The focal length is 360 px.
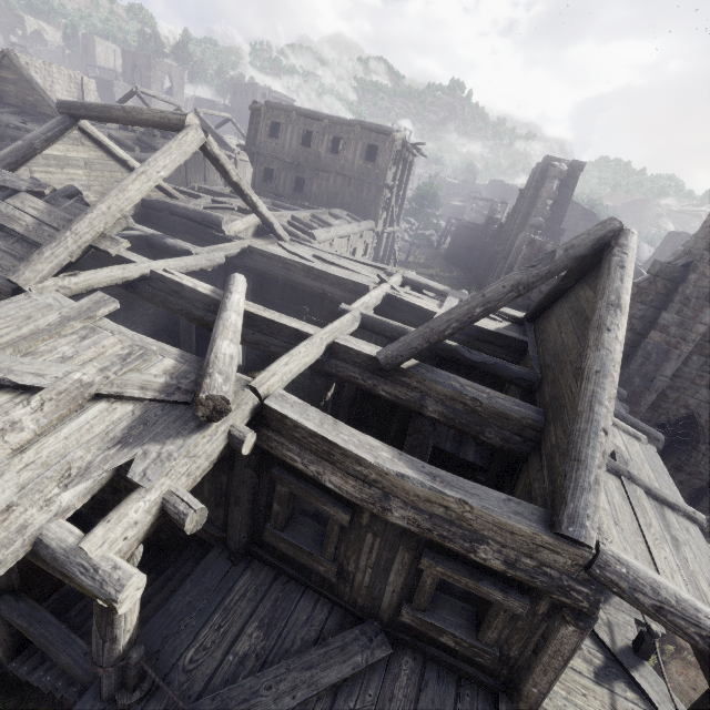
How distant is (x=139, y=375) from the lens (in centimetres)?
487

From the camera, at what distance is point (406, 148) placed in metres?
25.0

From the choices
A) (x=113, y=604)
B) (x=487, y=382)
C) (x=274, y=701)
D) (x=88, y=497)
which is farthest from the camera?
(x=487, y=382)

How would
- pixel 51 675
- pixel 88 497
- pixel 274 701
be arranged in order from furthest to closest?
pixel 51 675
pixel 274 701
pixel 88 497

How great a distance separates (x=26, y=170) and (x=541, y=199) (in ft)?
67.0

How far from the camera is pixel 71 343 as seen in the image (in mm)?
5246

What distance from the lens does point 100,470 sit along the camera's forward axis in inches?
150

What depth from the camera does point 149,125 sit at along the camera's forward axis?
8820 mm

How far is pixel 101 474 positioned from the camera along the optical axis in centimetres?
382

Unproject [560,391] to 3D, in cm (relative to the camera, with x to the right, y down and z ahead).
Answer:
(346, 61, 597)

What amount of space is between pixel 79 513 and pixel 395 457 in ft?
12.1

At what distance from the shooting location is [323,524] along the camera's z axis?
700cm

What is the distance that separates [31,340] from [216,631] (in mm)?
4965

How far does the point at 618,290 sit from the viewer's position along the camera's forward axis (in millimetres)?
5391

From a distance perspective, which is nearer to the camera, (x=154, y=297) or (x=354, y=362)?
(x=354, y=362)

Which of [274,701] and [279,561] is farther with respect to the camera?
[279,561]

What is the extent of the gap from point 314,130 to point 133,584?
2519cm

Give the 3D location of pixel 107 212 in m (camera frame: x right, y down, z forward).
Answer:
(-4.87, -2.80, 6.97)

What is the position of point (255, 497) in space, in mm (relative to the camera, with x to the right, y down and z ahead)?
(-1593, 2287, 5695)

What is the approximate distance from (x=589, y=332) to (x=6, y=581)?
904cm

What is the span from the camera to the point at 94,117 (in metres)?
9.51

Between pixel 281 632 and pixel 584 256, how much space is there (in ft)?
25.5

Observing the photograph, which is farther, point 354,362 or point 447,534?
point 354,362
